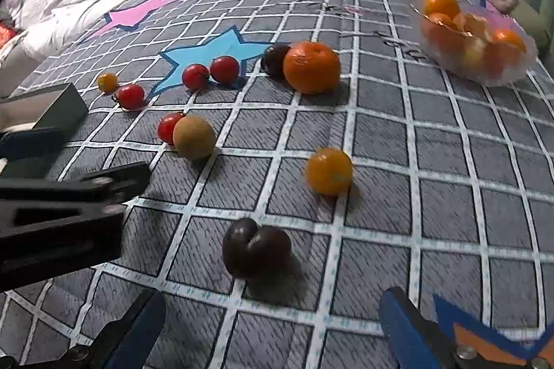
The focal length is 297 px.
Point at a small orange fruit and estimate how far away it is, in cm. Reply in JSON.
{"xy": [330, 170], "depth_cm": 13.6}
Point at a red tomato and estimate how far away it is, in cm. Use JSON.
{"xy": [169, 126], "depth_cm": 17.0}
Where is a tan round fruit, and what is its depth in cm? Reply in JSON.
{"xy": [194, 137], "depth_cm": 15.6}
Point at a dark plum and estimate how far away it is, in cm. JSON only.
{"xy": [257, 251], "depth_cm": 11.5}
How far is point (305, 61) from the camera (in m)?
0.169
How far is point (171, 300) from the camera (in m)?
0.127
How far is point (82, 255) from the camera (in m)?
0.085
